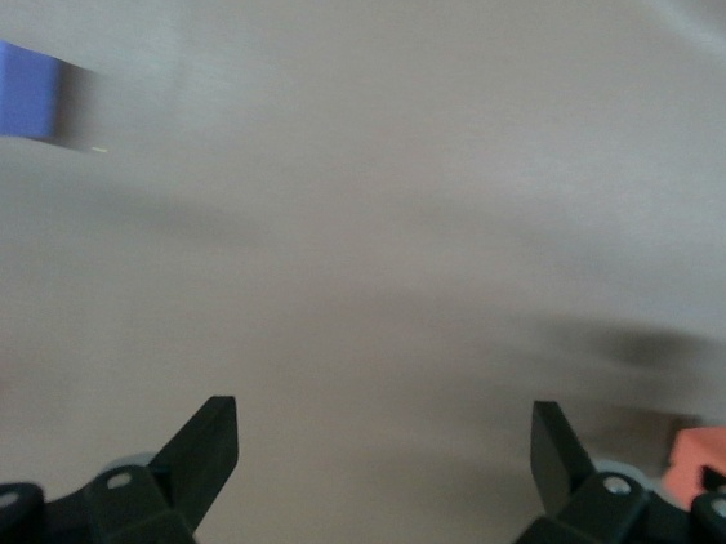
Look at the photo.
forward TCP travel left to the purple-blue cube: 18 centimeters.
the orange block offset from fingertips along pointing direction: 26 centimeters.
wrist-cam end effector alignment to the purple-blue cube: Left: 25 centimeters and up: 16 centimeters.
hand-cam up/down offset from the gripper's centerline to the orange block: Down: 14 centimeters.
